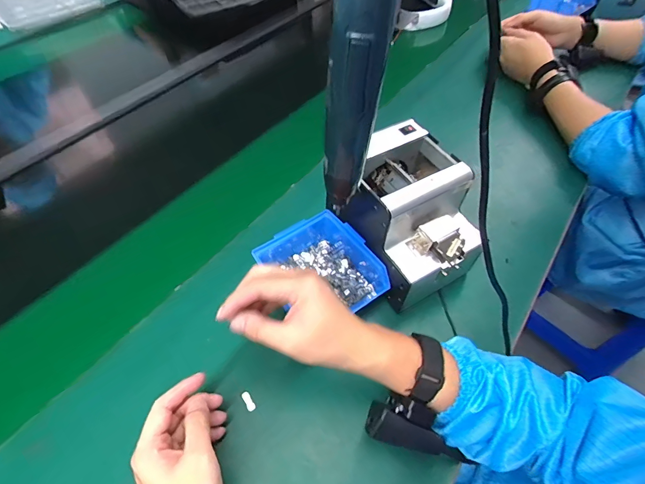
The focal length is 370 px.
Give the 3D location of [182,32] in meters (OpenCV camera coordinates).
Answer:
(-0.409, -0.614, 1.076)

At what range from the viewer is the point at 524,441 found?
340 millimetres

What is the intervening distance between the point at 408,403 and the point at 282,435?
0.15 metres

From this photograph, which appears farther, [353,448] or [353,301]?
[353,301]

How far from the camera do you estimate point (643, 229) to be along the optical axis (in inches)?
26.88

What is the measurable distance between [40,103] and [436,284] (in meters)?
1.72

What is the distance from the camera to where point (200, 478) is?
11.94 inches

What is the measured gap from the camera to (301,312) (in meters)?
0.32

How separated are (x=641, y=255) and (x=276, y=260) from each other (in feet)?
2.24

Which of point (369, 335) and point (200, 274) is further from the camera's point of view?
point (200, 274)

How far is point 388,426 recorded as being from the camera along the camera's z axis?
0.34 metres

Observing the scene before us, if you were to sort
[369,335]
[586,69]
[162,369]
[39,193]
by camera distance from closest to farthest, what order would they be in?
1. [369,335]
2. [162,369]
3. [586,69]
4. [39,193]

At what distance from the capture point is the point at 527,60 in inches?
29.89

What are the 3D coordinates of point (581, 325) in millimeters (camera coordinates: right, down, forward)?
(919, 296, 1305)

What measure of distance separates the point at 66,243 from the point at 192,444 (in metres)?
1.57

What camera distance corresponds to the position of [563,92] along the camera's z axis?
674mm

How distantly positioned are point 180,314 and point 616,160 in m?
0.66

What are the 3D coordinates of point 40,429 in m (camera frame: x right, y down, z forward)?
(-0.293, 0.194, 0.382)

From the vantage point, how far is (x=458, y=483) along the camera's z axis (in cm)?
48.0

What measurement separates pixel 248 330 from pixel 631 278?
2.583ft

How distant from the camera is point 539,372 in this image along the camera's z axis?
372mm

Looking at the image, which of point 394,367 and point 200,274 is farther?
point 200,274

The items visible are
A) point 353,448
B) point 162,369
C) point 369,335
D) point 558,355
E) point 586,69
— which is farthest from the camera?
point 558,355
